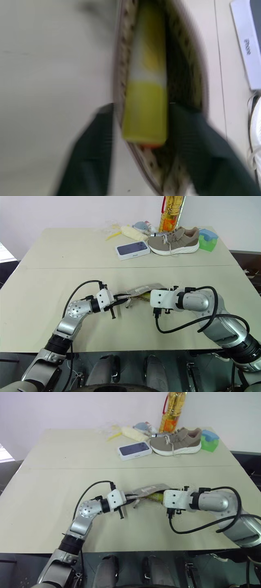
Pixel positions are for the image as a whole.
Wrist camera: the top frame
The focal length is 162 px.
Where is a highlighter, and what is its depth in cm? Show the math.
Position in the image: (145, 90)
Endpoints: (128, 72), (166, 74)
Apparent span = √((166 − 128)² + (74 − 72)²) = 38 px
Physical span ≈ 2.5 cm
Depth = focal length × physical span ÷ apparent span = 162 × 2.5 ÷ 38 = 10.7 cm
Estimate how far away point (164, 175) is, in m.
0.104
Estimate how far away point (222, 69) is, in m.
0.273
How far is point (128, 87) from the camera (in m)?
0.104
